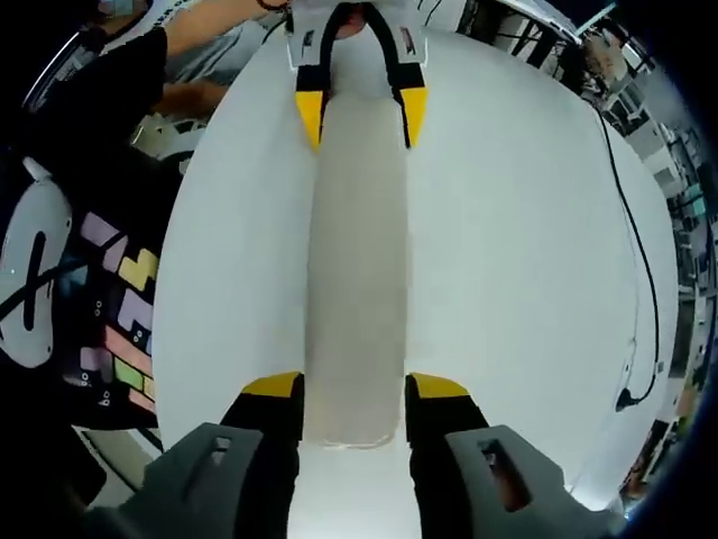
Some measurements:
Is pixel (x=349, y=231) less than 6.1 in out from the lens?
Yes
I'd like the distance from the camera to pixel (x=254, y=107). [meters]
0.184 m from the camera.
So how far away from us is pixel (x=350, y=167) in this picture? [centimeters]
Roughly 13.0 cm from the viewpoint.
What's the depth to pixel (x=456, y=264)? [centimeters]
16.0 cm.
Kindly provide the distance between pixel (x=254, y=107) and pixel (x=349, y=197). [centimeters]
About 17.1 cm.
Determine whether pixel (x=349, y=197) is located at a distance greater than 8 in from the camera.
No
